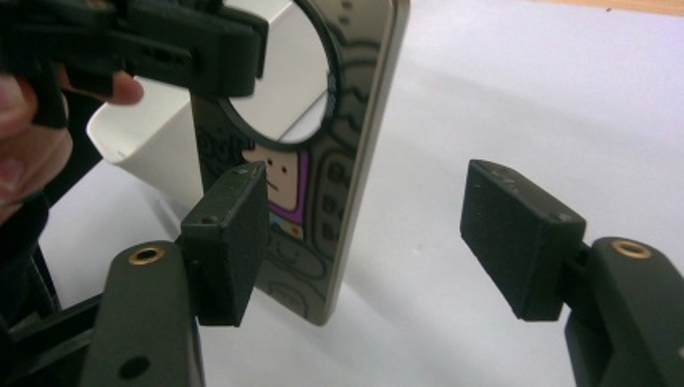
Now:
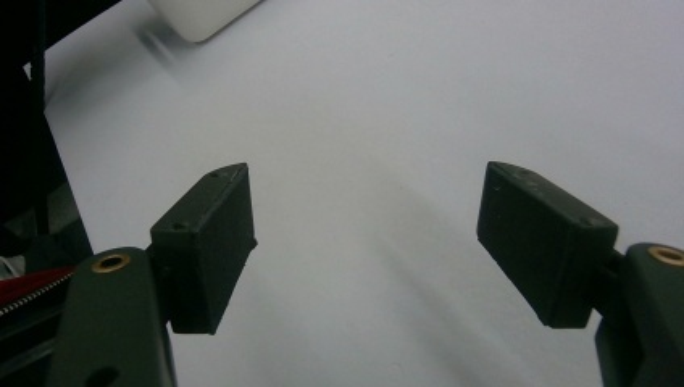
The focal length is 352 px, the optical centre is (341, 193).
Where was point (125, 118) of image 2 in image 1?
hidden
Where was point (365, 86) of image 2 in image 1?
[395, 293]
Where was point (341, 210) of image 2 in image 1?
out of view
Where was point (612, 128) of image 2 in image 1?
out of view
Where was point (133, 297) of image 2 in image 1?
on the gripper
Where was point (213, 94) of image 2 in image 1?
hidden
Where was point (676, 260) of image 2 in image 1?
on the gripper
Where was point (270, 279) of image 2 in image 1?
out of view
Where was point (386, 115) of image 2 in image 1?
[426, 342]
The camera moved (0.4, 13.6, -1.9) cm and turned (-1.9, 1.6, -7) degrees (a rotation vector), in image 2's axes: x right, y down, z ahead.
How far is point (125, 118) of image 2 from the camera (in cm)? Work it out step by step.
Same point in image 1: hidden, so can't triangulate
Estimated depth ≈ 31.2 cm
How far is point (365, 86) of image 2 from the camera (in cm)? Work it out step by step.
Same point in image 1: (395, 293)
Lens distortion: small
Corrected for the turn = (395, 293) rotated by (1.9, -1.6, 7) degrees = (373, 285)
Parallax in y = 285 - 86 = 199 px
Pixels from centre = 285 - 193 = 92 px
Depth = (focal length * move down - pixels from centre * move ahead) / parallax = (352 * 13.6 - 92 * (-1.9)) / 199 = (4787.2 - (-174.8)) / 199 = 4962 / 199 = 24.9 cm
